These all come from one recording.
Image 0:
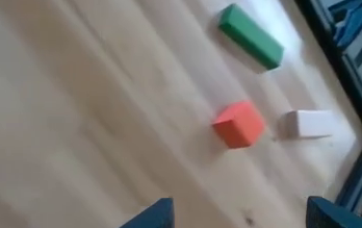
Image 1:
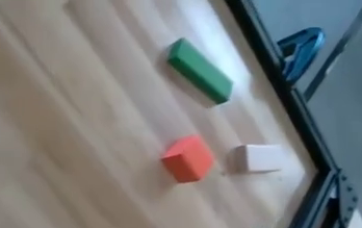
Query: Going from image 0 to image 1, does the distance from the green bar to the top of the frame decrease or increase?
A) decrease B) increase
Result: B
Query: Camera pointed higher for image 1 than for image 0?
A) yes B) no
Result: A
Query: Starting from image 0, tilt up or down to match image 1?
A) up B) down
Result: A
